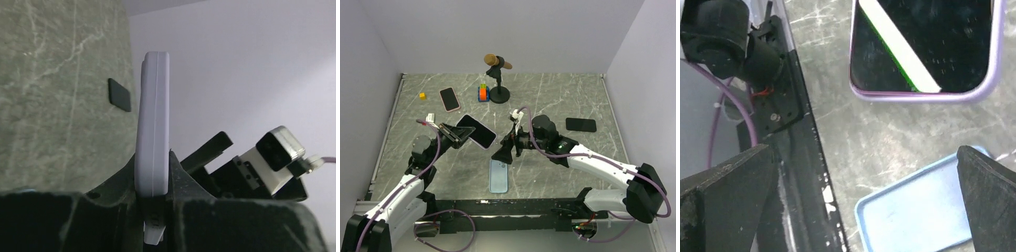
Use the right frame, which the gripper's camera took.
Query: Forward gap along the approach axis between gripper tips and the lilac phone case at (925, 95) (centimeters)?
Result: Roughly 1.4 cm.
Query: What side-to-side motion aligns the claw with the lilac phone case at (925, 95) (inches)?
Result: Should be 1.1 in right.
